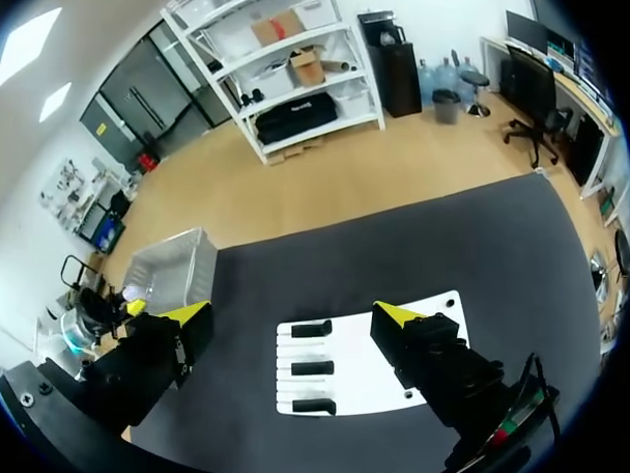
Query: What's the depth to the box at (173, 268)? Reply in plain English.
Result: That's 53.5 cm.
Query: Which sits further from the lens, the board at (365, 361) or the spot at (165, 298)? Reply in plain English.
Result: Looks like the spot at (165, 298).
Query: In this picture, how far from the camera is the spot at (163, 199)? Reply in plain English.
Result: 250.5 cm from the camera.
Query: Estimate the real-world distance between the box at (173, 268) and the board at (365, 361). Reply in plain English.
Result: About 55.3 cm.
Query: Check if the spot at (353, 250) is closer to camera than the spot at (439, 177). True or false?
Result: True.
Query: Depth of the spot at (354, 114) minus depth of the spot at (238, 411)? Reply in plain English.
Result: Just about 135.8 cm.
Query: What's the range from the camera to the spot at (420, 65)? Reply in plain English.
Result: I'd say 142.0 cm.
